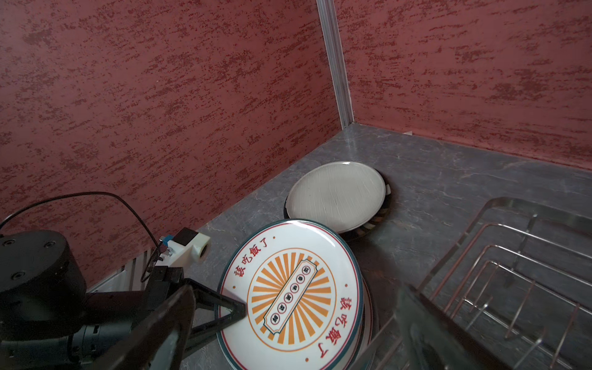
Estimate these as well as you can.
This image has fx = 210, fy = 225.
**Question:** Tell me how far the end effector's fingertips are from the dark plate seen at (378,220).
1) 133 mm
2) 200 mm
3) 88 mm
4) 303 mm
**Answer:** 4)

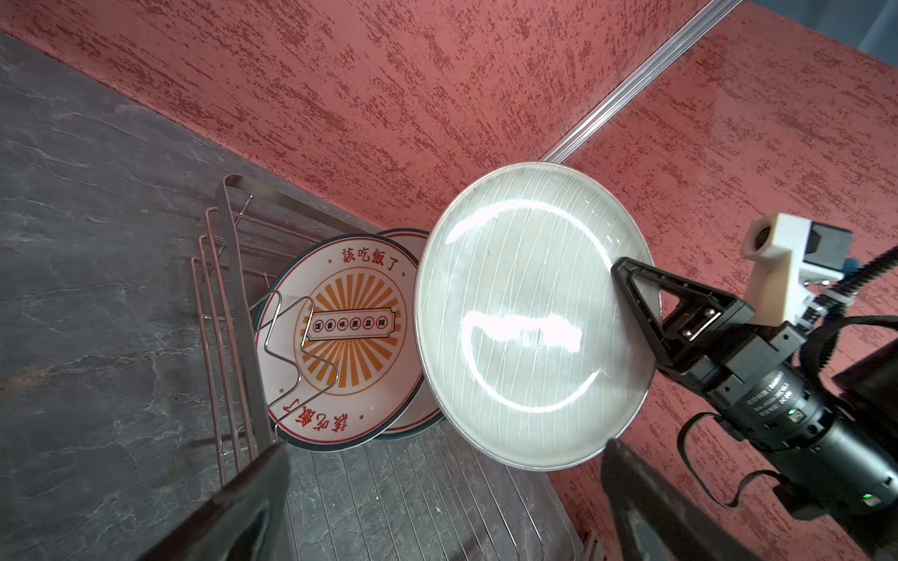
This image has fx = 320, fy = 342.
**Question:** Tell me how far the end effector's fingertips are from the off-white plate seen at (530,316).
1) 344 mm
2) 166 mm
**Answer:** 2)

